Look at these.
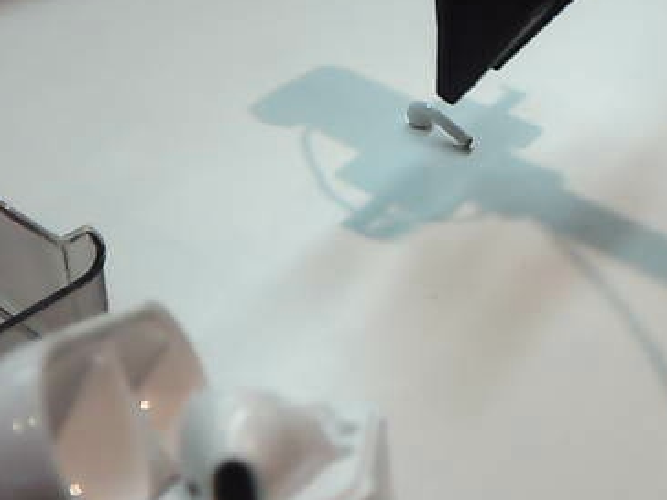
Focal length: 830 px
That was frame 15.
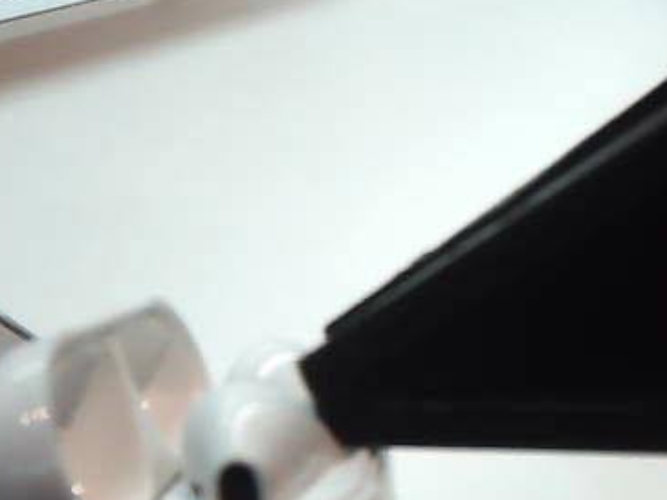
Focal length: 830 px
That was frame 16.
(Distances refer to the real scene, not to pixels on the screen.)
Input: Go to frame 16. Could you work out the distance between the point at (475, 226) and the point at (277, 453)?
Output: About 0.027 m apart.
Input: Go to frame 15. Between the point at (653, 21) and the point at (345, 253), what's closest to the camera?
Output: The point at (345, 253) is the nearer one.
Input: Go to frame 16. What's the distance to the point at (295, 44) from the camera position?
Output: The point at (295, 44) sits about 0.700 m away.
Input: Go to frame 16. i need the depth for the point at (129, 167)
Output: 0.503 m from the camera.
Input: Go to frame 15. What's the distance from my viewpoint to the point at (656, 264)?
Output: That's 0.387 m.
